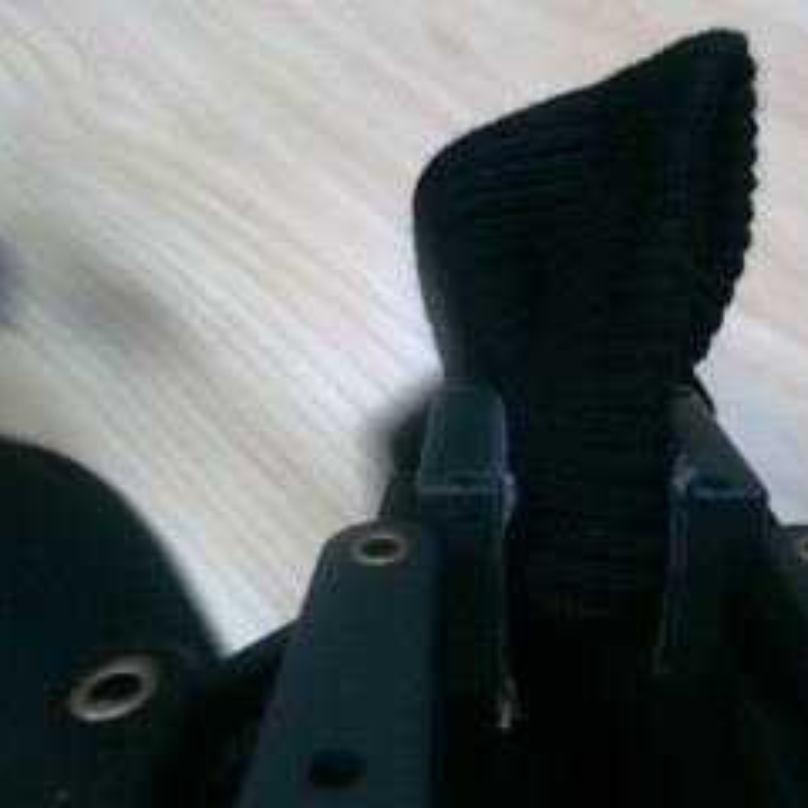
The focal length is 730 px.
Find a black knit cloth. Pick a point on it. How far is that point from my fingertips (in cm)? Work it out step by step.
Where the fingertips would meet: pixel (544, 446), depth ≈ 11.2 cm
Black knit cloth: pixel (584, 200), depth ≈ 9.6 cm
Forward = object depth - fingertip depth = 9.6 - 11.2 = -1.6 cm
Right of the fingertips ≈ 0.4 cm
Down from the fingertips ≈ -3.3 cm
Total distance = √(forward² + right² + down²) = √((-1.6)² + 0.4² + (-3.3)²) = 3.7 cm
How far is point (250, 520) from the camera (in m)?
0.181
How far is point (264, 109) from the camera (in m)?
0.262
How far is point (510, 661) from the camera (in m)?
0.087
